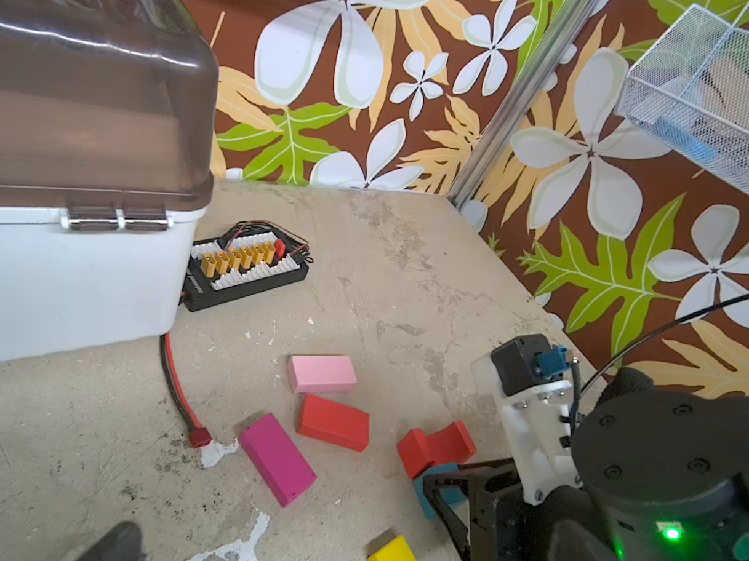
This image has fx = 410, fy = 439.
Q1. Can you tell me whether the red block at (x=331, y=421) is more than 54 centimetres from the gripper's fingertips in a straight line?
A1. no

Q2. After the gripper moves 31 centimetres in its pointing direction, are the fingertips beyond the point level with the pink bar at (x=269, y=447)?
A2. yes

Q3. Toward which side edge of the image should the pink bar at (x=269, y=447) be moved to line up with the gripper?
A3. right

